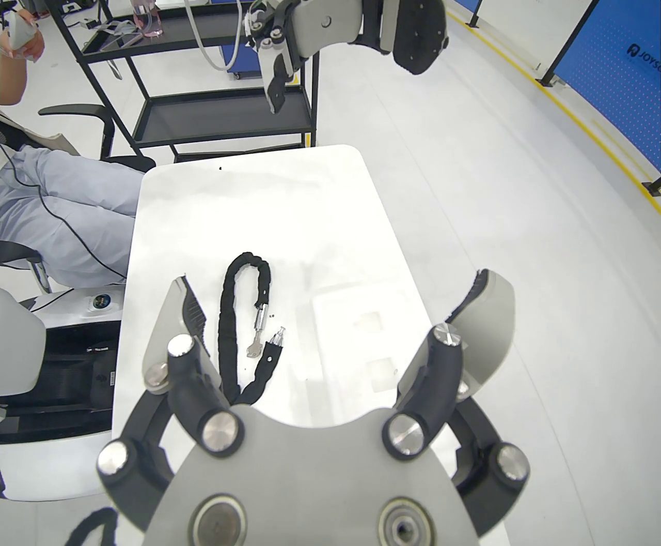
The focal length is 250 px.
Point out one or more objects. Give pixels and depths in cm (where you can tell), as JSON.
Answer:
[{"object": "black fabric-covered chain lock", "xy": [227, 320]}, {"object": "flat white foam tray", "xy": [361, 331], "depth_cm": 44.9}, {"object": "small key", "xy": [252, 350], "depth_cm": 45.2}, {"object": "white table", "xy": [257, 206], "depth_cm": 59.9}]

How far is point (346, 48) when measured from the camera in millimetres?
2189

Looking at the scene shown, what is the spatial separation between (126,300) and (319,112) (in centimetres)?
169.3

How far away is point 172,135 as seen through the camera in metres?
0.994

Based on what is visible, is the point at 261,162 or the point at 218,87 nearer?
the point at 261,162

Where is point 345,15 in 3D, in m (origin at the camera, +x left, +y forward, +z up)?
(-0.018, 0.180, 0.191)

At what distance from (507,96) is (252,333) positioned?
2.824 metres

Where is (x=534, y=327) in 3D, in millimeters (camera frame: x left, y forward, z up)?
(-988, 1092, -303)

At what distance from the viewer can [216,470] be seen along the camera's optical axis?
0.053 metres

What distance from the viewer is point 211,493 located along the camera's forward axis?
49 millimetres

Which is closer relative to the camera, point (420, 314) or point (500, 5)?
point (420, 314)

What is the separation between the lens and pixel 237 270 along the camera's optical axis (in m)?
0.506

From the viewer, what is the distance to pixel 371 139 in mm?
1611

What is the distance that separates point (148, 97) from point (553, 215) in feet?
7.516

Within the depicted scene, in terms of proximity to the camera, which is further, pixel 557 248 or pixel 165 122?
pixel 557 248

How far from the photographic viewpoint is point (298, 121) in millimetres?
1063

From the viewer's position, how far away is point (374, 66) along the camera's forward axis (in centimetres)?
206.3

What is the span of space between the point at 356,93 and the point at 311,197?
5.572 ft
